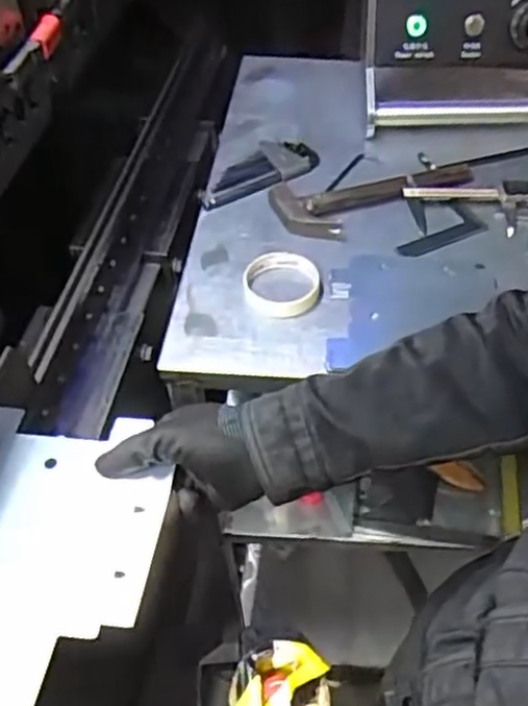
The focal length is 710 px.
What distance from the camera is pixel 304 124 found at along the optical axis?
0.98 metres

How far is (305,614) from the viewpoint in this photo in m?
1.39

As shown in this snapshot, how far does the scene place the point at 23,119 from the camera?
22.08 inches

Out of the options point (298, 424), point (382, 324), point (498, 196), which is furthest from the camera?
point (498, 196)

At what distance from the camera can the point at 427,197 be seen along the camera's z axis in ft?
2.88

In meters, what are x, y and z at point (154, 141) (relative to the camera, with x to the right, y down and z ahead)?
(-0.141, -0.280, 0.975)

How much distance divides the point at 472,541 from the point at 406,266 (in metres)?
0.39

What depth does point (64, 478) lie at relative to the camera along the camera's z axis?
22.04 inches

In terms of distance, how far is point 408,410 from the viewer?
1.614ft

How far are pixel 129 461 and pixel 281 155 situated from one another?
1.804ft

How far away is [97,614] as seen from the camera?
480mm

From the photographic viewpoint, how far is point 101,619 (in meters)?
0.48

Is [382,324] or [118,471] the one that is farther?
[382,324]

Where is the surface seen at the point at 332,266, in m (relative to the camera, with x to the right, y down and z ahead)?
(0.079, -0.096, 0.795)

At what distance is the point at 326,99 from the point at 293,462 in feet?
2.24

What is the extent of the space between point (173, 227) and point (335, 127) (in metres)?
0.27

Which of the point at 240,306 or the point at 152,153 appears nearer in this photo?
the point at 240,306

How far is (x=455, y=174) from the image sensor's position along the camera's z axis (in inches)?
35.95

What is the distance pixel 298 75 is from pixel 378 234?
0.37 meters

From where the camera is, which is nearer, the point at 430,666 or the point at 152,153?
the point at 430,666

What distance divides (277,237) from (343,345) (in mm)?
188

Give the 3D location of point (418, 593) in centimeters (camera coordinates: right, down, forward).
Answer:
(32.1, 49.8, 143.0)

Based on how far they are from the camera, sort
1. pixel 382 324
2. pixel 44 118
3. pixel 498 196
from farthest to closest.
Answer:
pixel 498 196, pixel 382 324, pixel 44 118
